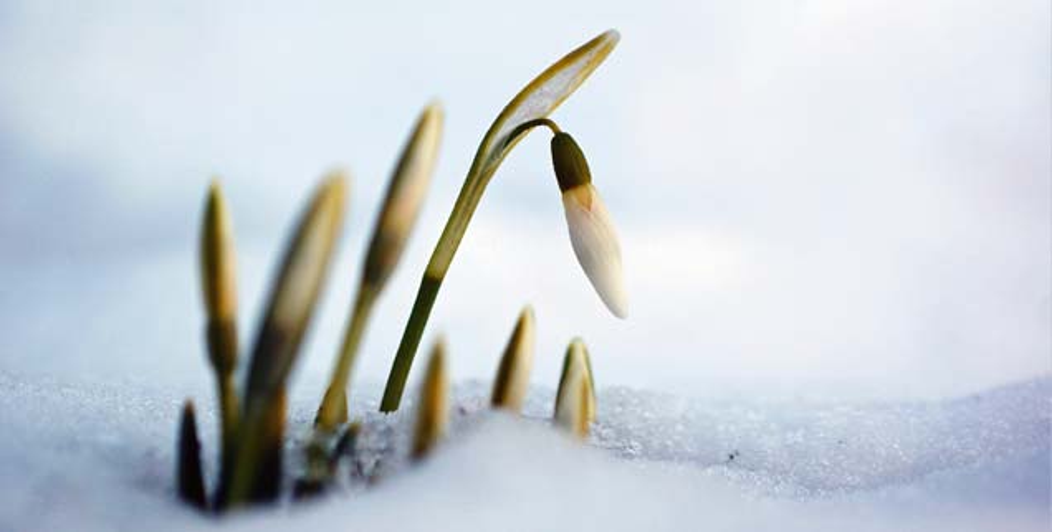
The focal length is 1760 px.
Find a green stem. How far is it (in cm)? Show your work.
Pixel: (447, 256)
Edge pixels: (381, 408), (526, 121)
Apparent size = √((526 - 381)² + (408 - 121)²) = 322 px
Real size ≈ 5.5 cm
Distance = focal length · real size / apparent size = 1760 · 5.5 / 322 = 30.1 cm
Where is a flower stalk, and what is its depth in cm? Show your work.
Pixel: (384, 251)
Edge pixels: (321, 430), (437, 103)
Apparent size = √((437 - 321)² + (430 - 103)²) = 347 px
Real size ≈ 4.9 cm
Distance = focal length · real size / apparent size = 1760 · 4.9 / 347 = 24.9 cm
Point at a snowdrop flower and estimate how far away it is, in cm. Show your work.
Pixel: (589, 223)
Edge pixels: (558, 133), (622, 318)
Apparent size = √((622 - 558)² + (318 - 133)²) = 196 px
Real size ≈ 3.3 cm
Distance = focal length · real size / apparent size = 1760 · 3.3 / 196 = 29.6 cm
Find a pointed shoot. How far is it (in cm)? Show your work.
Pixel: (285, 339)
Edge pixels: (235, 501), (334, 174)
Apparent size = √((334 - 235)² + (501 - 174)²) = 342 px
Real size ≈ 4.6 cm
Distance = focal length · real size / apparent size = 1760 · 4.6 / 342 = 23.7 cm
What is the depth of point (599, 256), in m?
0.294
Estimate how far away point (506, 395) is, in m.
0.266
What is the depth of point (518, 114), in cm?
29.9
